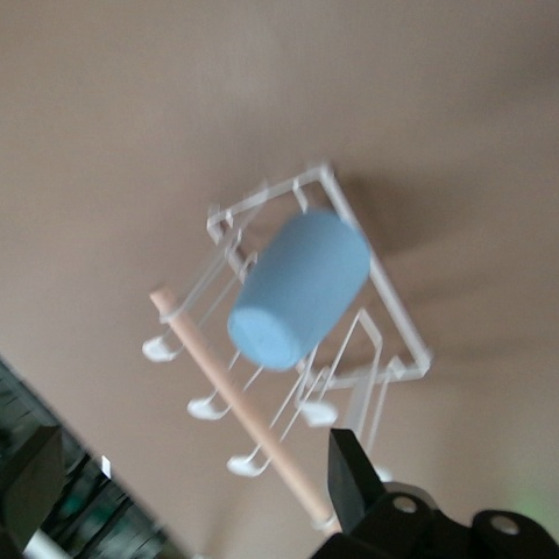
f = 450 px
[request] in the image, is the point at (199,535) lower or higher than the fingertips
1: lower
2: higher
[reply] 1
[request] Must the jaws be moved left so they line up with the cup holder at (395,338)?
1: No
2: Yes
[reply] 1
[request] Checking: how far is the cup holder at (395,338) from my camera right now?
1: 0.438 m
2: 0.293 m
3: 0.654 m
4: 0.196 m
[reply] 1
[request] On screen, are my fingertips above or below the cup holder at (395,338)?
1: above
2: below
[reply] 2
